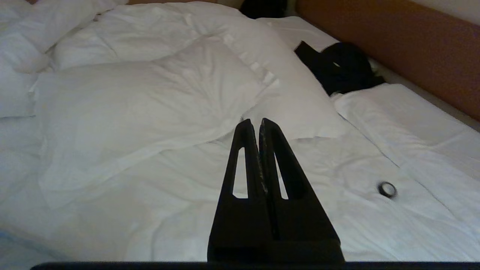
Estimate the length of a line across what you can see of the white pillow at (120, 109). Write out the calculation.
Actual span ≈ 65.7 cm
Opposite edges: (43, 143), (239, 59)
Span in pixels = √((239 − 43)² + (143 − 59)²) = 213 px
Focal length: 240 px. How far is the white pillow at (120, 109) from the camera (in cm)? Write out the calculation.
Distance from the camera = focal length × actual span ÷ span in pixels = 240 × 65.7 ÷ 213 = 74.0 cm
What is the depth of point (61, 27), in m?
0.885
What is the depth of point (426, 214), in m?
0.759
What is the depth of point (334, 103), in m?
1.085
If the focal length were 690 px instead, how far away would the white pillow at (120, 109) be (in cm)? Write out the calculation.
Distance from the camera = focal length × actual span ÷ span in pixels = 690 × 65.7 ÷ 213 = 212.8 cm
